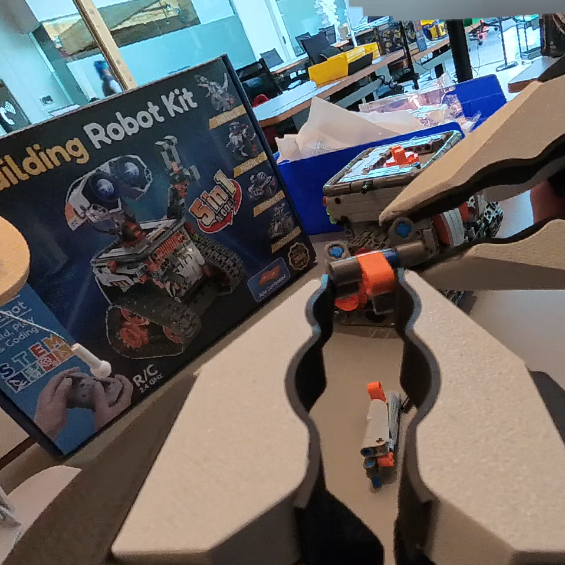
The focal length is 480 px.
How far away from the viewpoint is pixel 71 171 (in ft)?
1.360

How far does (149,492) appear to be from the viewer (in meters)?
0.073

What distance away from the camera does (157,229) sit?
1.482 feet

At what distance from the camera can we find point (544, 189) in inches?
7.41

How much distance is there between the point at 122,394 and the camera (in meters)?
0.438

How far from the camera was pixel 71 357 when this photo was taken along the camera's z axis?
1.361 ft

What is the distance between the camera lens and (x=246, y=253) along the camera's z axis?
504 mm

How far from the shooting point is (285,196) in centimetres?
53.1

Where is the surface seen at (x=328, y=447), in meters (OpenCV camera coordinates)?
(0.031, 0.108, 0.297)

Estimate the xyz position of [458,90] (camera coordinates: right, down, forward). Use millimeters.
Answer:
(244, -257, 638)

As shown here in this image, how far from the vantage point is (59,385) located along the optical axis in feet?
1.346
